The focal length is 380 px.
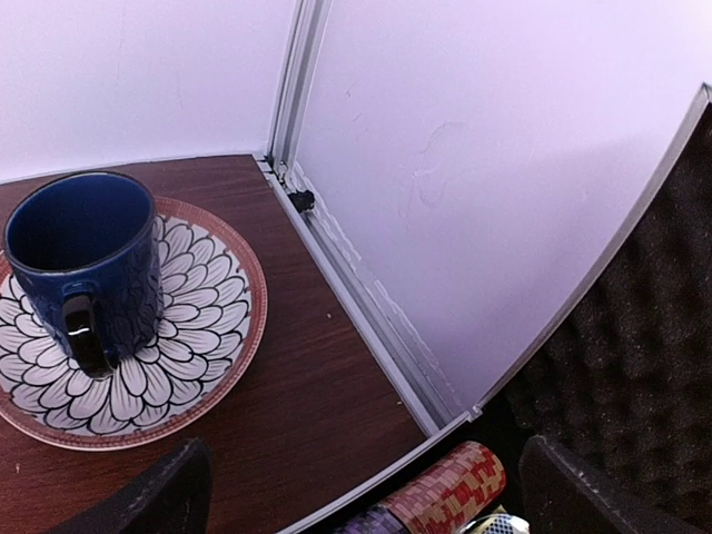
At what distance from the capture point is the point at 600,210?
0.554ft

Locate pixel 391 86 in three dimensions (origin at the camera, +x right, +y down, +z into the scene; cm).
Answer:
(2.6, -15.5, 30.4)

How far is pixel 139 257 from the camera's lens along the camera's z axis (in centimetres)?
16.1

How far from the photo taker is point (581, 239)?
0.182 m

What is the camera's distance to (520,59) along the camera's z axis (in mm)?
192

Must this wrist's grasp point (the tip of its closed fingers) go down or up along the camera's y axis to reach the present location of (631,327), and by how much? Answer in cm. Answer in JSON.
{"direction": "up", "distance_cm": 2.9}

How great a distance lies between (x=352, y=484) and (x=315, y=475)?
0.071ft

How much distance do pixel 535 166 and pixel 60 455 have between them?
320 mm

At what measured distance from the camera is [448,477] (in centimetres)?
17.0

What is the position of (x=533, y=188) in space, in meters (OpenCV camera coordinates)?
(0.102, -0.045, 0.205)

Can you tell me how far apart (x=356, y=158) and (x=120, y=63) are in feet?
0.930

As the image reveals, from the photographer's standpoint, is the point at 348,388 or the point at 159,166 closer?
the point at 348,388

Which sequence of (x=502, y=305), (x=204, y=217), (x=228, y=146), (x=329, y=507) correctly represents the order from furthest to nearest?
1. (x=228, y=146)
2. (x=204, y=217)
3. (x=502, y=305)
4. (x=329, y=507)

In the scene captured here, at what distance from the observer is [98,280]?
0.463 feet

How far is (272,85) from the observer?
424 millimetres

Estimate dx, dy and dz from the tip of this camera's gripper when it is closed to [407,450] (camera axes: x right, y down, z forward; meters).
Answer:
(0.027, 0.061, 0.124)

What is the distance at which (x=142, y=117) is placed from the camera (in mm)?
365

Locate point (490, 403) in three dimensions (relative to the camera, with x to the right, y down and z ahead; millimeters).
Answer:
(77, 83, 207)

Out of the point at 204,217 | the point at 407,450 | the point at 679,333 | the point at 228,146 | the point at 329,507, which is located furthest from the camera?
the point at 228,146

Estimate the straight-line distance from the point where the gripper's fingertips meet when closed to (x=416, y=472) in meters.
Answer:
0.111

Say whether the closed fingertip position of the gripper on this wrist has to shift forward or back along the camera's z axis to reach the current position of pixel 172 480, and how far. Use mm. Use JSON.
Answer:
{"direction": "back", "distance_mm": 19}

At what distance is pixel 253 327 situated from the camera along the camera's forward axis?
0.701 ft

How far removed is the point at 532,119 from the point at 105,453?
0.309m

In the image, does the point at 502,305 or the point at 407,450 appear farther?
the point at 502,305

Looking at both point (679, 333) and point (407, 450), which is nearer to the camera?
point (679, 333)

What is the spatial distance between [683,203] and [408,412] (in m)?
0.202

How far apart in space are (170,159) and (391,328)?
0.326 m
